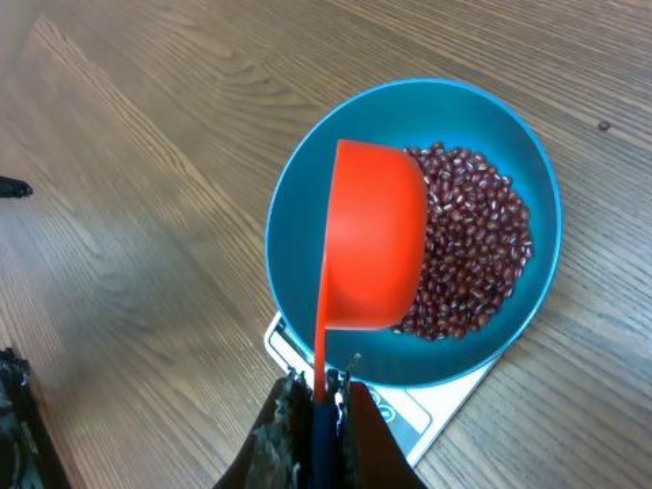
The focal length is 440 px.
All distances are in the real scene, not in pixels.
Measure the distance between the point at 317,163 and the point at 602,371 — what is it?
0.22 m

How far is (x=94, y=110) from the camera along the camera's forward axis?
0.60m

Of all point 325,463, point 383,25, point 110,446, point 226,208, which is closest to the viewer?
point 325,463

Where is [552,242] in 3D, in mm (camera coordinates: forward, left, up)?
(203, -106, 1)

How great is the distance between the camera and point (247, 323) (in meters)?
0.40

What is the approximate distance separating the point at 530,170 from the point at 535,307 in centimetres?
8.1

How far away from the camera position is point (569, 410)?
0.27 metres

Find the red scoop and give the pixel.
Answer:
[374,231]

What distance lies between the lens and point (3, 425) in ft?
1.64

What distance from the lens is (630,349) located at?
25.4 centimetres

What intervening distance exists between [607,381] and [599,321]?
0.04 metres

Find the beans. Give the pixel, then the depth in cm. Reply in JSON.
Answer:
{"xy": [476, 251], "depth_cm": 25.8}

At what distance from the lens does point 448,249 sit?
0.27m

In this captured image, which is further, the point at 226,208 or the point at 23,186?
the point at 226,208

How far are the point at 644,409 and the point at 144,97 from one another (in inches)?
22.48

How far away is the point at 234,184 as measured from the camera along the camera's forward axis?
440 mm

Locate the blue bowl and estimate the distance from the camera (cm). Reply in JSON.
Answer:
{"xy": [300, 178], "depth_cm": 28.5}

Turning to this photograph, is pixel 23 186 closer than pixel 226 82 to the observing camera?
Yes

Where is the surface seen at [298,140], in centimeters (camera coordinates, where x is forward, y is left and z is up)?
(40.8, 2.5, 9.6)

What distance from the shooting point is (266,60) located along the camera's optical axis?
0.45 m
